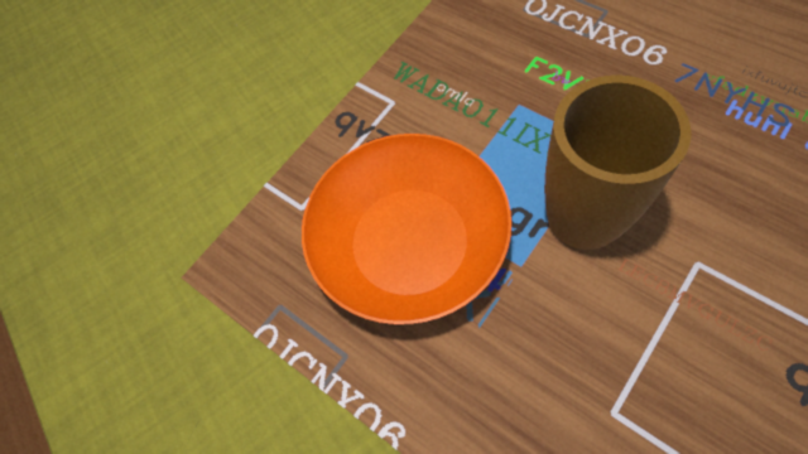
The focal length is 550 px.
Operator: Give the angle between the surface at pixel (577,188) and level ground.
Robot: ~89°.
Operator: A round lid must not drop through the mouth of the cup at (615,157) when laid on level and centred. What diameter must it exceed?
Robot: ~49 mm.
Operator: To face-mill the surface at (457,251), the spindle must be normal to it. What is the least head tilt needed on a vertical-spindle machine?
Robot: ~1°.
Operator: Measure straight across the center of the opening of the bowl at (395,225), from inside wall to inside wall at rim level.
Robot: ~112 mm.
